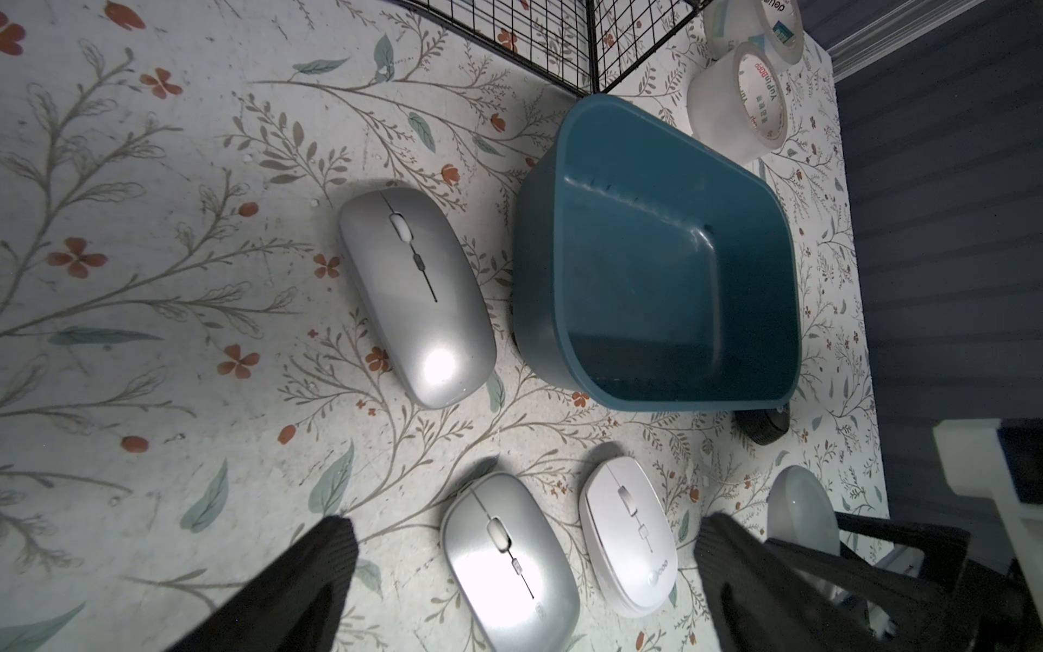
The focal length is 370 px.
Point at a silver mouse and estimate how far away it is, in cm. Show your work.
Position in the image: (508, 564)
Opposite edges: (462, 592), (559, 545)
Span in pixels = sqrt((559 - 462)^2 + (592 - 545)^2) = 108 px
Real span: about 5.6 cm
Depth = focal length * real span / span in pixels = 370 * 5.6 / 108 = 19.2 cm
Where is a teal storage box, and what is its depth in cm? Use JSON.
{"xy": [661, 254], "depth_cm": 30.8}
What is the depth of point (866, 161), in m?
0.602
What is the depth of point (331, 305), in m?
0.181
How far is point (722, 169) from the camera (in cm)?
26.2
